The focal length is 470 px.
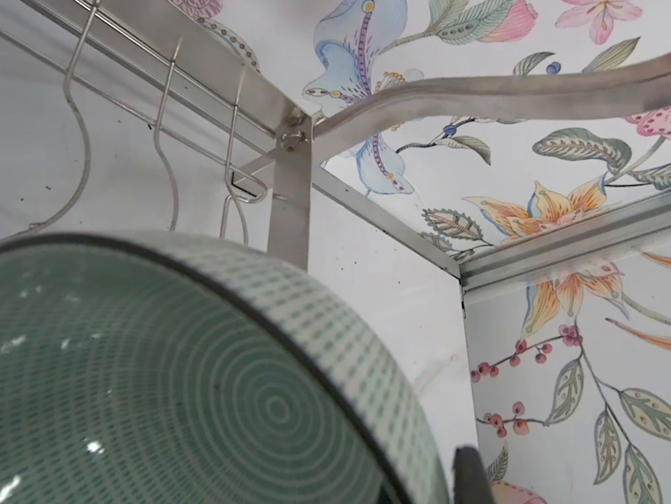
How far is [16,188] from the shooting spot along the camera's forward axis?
21.9 cm

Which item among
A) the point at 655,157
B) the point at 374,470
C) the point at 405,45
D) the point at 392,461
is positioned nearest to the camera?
the point at 392,461

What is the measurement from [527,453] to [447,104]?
0.433m

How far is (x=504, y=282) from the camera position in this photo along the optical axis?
58.1 centimetres

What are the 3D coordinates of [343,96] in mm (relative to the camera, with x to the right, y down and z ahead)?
(8, -121, 381)

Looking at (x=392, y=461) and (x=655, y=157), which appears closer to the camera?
(x=392, y=461)

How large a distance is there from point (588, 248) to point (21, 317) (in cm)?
53.1

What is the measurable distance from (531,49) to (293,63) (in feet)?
0.596

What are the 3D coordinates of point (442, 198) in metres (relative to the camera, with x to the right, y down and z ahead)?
(0.118, -0.056, 0.497)

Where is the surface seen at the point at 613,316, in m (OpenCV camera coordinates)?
(0.311, 0.068, 0.483)

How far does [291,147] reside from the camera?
0.924 feet

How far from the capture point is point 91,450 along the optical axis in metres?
0.122

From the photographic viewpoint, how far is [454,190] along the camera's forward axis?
0.487 metres

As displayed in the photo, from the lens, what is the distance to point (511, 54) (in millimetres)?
332

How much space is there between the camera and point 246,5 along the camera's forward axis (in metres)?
0.311

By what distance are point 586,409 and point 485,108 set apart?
1.332 feet

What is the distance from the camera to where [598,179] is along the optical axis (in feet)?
1.463

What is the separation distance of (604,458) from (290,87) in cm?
45.2

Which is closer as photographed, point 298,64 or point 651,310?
point 298,64

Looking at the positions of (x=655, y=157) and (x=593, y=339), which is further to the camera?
(x=593, y=339)

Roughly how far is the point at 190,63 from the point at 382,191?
0.255 meters

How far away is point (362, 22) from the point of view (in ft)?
1.050

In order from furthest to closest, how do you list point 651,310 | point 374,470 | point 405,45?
point 651,310
point 405,45
point 374,470
